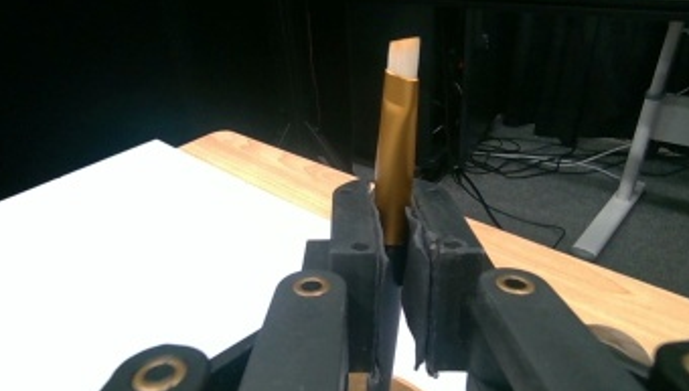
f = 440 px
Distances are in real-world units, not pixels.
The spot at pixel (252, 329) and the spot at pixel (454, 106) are 1.41 meters apart.
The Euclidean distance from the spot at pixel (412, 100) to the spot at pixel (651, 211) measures 1.68 meters.
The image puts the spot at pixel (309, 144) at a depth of 1.61 meters.
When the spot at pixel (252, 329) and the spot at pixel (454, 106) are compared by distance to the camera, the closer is the spot at pixel (252, 329).
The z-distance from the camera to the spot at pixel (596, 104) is 1.76 meters.
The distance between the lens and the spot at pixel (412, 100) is 0.09 meters.
